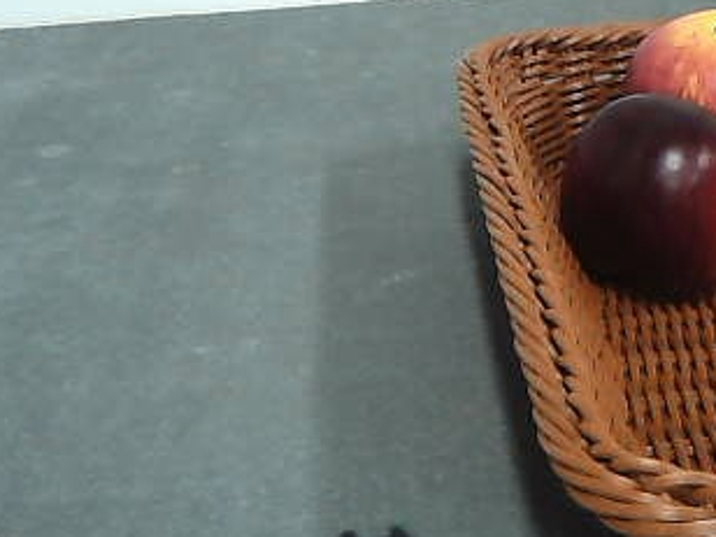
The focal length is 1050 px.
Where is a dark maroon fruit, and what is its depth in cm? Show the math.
Position in the image: (661, 173)
Endpoints: (633, 286), (686, 101)
Size in the image = √((686 - 633)² + (286 - 101)²) = 192 px
Real size ≈ 6.2 cm
Distance from the camera = focal length × real size / size in the image = 1050 × 6.2 / 192 = 33.9 cm
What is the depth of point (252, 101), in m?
0.567
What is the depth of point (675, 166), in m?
0.326
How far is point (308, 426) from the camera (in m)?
0.331
